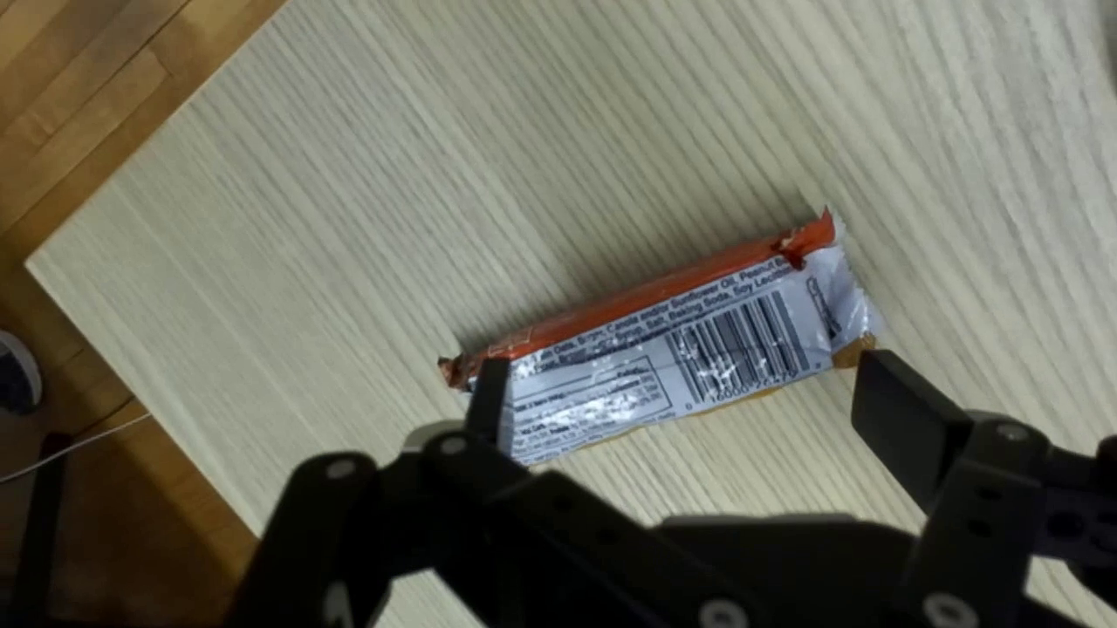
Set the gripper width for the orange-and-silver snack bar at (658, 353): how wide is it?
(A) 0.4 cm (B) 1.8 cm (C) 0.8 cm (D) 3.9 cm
(D) 3.9 cm
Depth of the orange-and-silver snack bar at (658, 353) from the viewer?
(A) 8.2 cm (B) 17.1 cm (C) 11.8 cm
(B) 17.1 cm
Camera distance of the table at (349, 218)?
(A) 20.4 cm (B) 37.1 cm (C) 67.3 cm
(A) 20.4 cm
